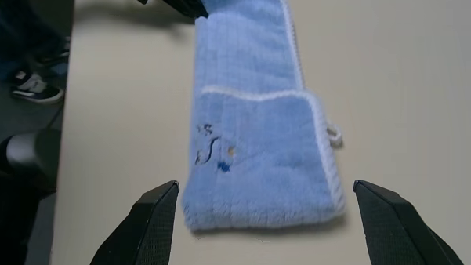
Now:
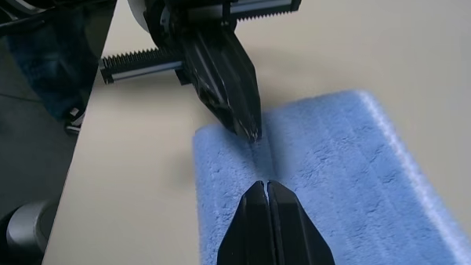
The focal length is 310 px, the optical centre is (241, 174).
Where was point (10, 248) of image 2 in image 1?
[12, 167]
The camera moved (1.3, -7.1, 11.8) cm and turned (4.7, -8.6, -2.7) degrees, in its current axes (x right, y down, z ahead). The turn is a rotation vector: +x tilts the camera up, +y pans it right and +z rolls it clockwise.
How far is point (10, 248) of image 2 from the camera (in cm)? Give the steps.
Match in image 1: (12, 167)
Lens distortion: small
Corrected for the turn = (12, 167) rotated by (-4.7, 8.6, 2.7) degrees = (77, 183)
Disparity in x = 77 - 10 = 67 px
Pixels from centre = 77 - 241 = -164 px
Depth = (focal length * move right - pixels from centre * move ahead) / disparity = (310 * 1.3 - (-164) * 11.8) / 67 = (403 - (-1935.2)) / 67 = 2338.2 / 67 = 34.9 cm
